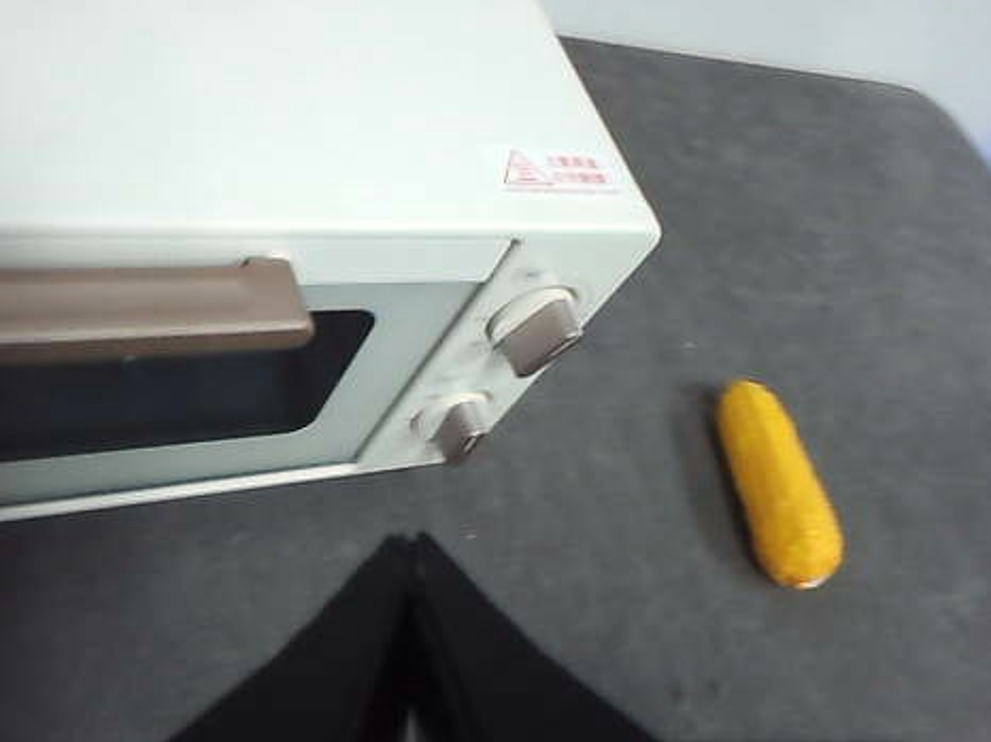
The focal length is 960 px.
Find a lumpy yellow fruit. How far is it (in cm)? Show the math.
Pixel: (779, 485)
Opposite edges: (743, 380), (812, 588)
Size in pixels = √((812 - 743)² + (588 - 380)²) = 219 px
Physical size ≈ 13.4 cm
Distance from the camera = focal length × physical size / size in pixels = 960 × 13.4 / 219 = 58.7 cm
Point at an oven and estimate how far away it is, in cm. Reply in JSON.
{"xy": [135, 177], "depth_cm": 27.4}
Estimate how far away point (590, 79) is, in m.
0.787
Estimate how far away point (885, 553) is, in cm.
60.2
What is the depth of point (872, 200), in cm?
84.8
